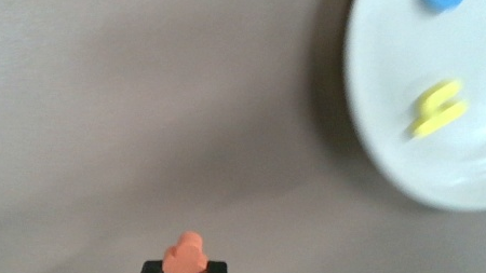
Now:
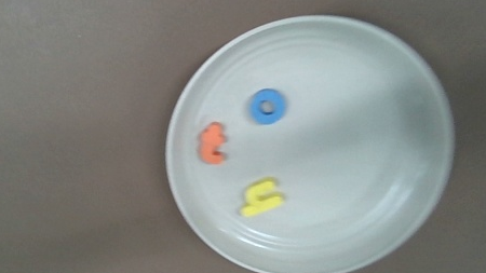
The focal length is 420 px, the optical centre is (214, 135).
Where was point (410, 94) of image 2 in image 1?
out of view
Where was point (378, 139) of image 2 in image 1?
out of view
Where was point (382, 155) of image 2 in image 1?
out of view
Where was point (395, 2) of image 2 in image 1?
out of view
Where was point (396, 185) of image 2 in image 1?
out of view
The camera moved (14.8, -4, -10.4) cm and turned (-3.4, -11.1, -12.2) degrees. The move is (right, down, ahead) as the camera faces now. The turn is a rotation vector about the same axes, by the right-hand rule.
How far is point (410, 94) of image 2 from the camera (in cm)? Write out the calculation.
In image 1: out of view, so can't triangulate
Estimated depth ≈ 28.6 cm
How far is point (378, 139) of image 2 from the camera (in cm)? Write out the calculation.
In image 1: out of view, so can't triangulate
Estimated depth ≈ 30.7 cm
